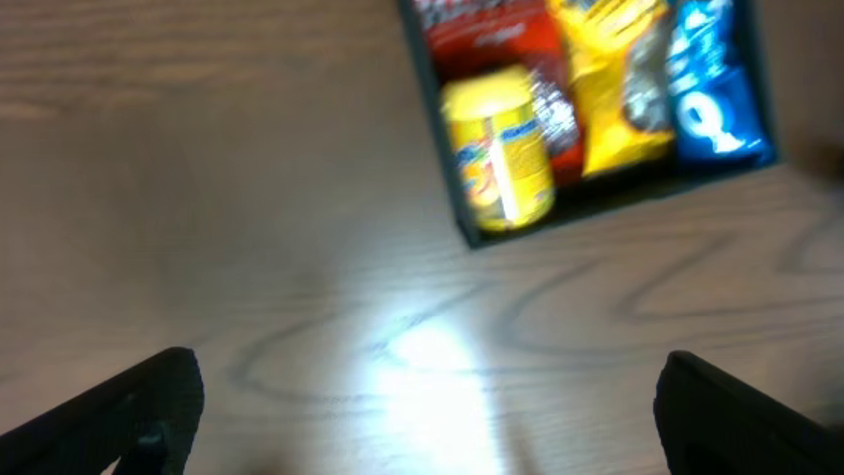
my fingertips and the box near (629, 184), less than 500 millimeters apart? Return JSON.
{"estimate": true}
